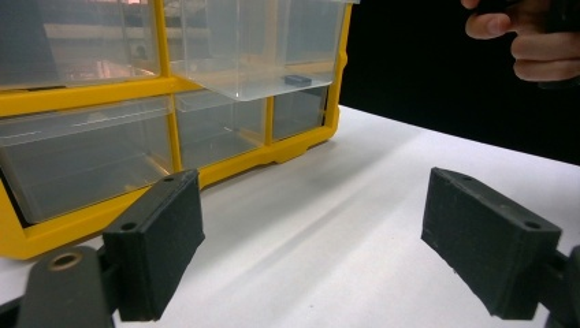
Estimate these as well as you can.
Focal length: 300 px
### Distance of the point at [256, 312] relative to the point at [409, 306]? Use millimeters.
107 mm

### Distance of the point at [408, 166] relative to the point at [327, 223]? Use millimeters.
190 mm

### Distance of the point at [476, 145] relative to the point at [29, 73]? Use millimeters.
586 mm

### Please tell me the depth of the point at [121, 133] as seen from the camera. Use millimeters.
241 mm

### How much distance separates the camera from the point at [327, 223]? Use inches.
11 in

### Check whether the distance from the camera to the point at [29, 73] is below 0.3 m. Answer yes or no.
yes

